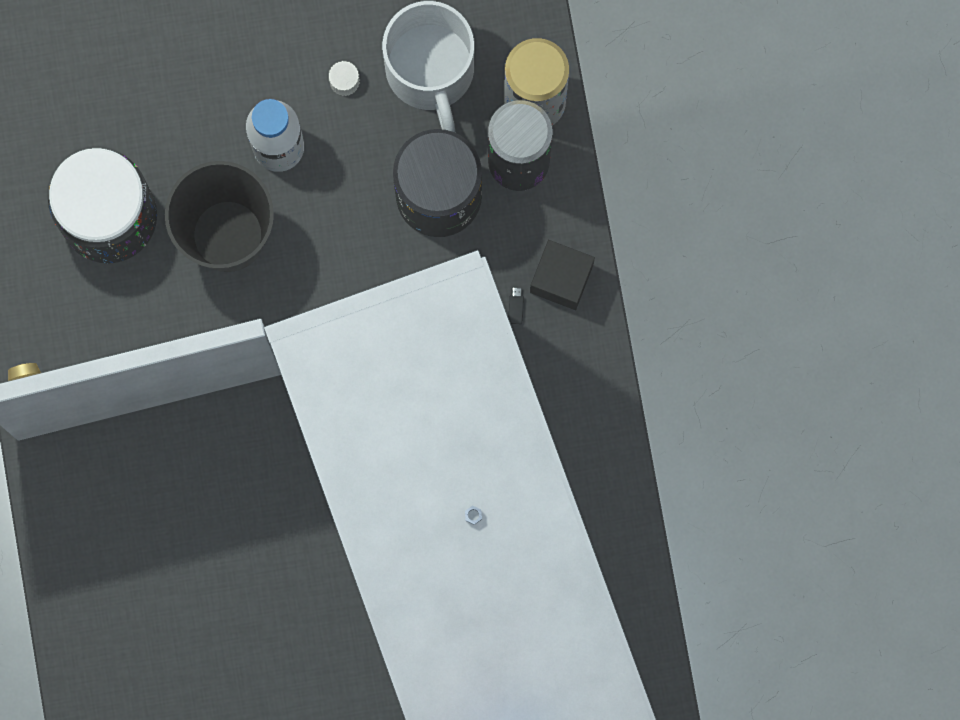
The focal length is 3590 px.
I'm trying to tell which is farther from the camera, the surface at (859, 228) or the cap @ (344, 78).
=> The surface at (859, 228)
Kindly provide the distance between the jar @ (102, 205) and the cap @ (344, 78).
=> 0.25 meters
Give an estimate of the distance between the surface at (546, 261) and the can @ (438, 182).
=> 0.13 meters
